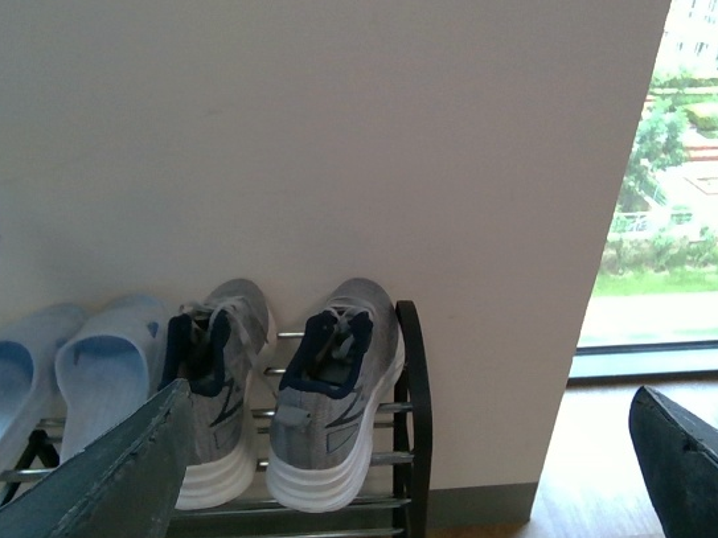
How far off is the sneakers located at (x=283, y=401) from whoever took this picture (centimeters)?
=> around 43.9 cm
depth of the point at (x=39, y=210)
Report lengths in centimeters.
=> around 56.9 cm
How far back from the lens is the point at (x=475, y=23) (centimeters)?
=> around 48.4 cm
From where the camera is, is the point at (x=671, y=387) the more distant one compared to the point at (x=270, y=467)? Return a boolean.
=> true
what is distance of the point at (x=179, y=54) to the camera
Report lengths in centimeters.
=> around 49.3 cm
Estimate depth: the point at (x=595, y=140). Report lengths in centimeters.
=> around 54.8 cm
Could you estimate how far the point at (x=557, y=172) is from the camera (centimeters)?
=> around 56.5 cm
